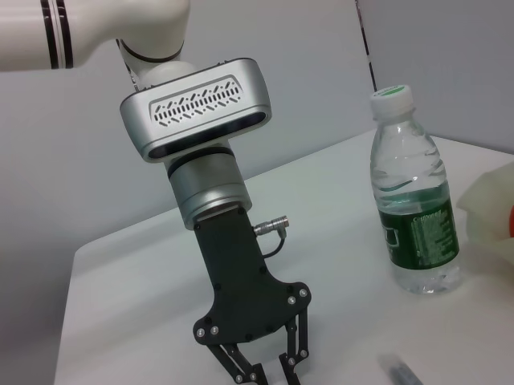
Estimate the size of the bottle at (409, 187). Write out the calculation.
Physical span ≈ 17.9 cm
Edges: (390, 87), (431, 293)
Apparent span = sqrt((431 - 390)^2 + (293 - 87)^2) = 210 px
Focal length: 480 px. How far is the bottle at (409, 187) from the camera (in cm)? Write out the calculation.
Depth = focal length * physical span / apparent span = 480 * 17.9 / 210 = 40.9 cm
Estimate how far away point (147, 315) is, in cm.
53.6
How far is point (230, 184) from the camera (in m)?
0.35
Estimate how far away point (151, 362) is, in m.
0.46
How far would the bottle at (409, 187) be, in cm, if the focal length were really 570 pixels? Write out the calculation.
Depth = focal length * physical span / apparent span = 570 * 17.9 / 210 = 48.6 cm
